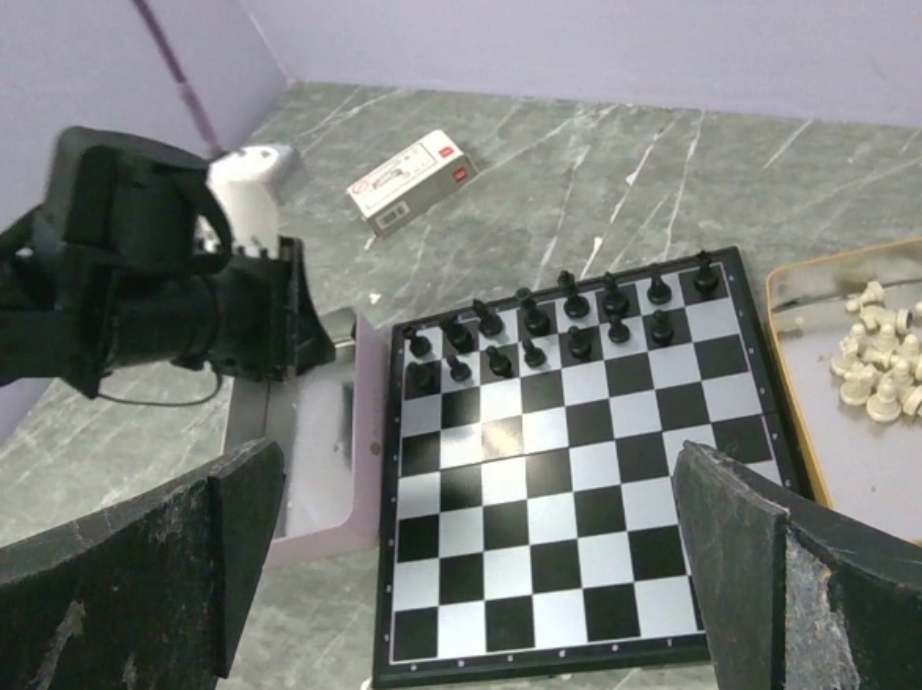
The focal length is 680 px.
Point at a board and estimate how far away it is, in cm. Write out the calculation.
Pixel: (534, 565)
Opposite edges: (384, 482), (789, 448)
Apparent span = √((789 − 384)² + (482 − 448)²) = 406 px
Real span ≈ 27.6 cm
Distance = focal length × real span ÷ apparent span = 680 × 27.6 ÷ 406 = 46.2 cm
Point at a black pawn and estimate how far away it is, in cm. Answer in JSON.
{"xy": [576, 305], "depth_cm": 51.8}
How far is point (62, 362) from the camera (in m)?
0.339
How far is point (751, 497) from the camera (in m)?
0.104
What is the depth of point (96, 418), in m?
0.663
